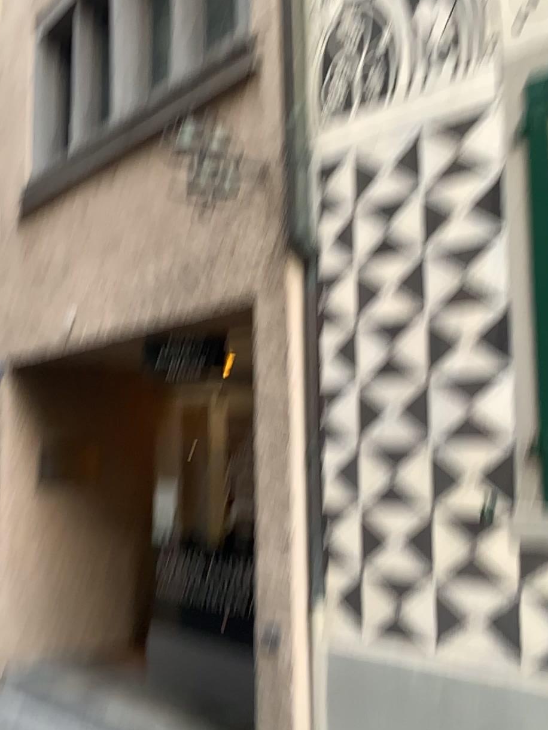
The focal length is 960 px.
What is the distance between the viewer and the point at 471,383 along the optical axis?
3747mm

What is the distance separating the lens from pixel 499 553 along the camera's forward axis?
3.60m

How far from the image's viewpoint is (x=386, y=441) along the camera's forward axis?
4.06 metres

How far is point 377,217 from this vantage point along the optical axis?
4.14 m

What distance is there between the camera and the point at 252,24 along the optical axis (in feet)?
15.8

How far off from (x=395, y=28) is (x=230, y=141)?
1.14m

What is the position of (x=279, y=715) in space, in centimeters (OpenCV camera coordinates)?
(3, 158, 447)

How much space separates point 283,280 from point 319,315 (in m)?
0.29

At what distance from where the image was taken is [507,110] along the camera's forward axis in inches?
144

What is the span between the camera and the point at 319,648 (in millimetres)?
4318

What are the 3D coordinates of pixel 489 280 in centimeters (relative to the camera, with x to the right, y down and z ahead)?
(84, -33, 369)

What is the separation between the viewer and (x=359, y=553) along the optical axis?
4154 mm

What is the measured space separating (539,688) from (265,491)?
1665mm

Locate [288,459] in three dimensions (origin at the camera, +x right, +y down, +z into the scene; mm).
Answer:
(67, 438, 4497)

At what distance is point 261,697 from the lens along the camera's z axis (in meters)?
4.58
